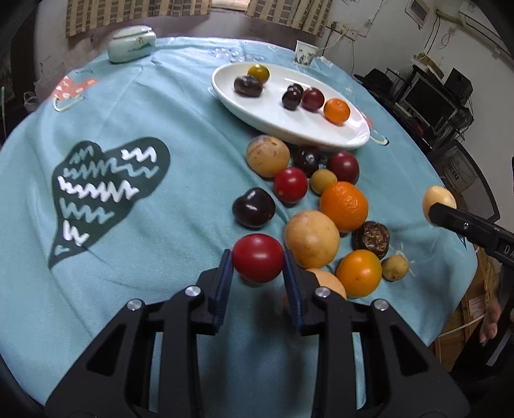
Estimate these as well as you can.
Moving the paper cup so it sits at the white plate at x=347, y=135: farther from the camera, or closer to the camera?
closer
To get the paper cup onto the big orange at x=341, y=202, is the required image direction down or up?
down
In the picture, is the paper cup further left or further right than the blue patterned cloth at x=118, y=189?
right
